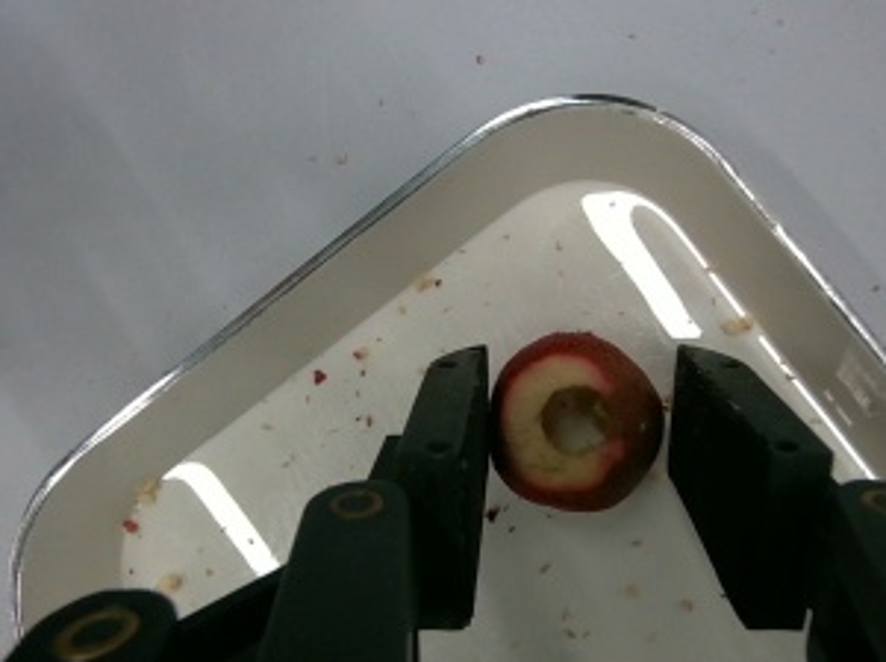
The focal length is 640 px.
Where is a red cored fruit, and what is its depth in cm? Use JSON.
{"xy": [575, 401], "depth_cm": 8.7}
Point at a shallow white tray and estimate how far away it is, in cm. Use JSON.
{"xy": [581, 222], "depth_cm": 12.0}
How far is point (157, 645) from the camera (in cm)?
5.1
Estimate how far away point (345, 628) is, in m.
0.05
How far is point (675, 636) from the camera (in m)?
0.11
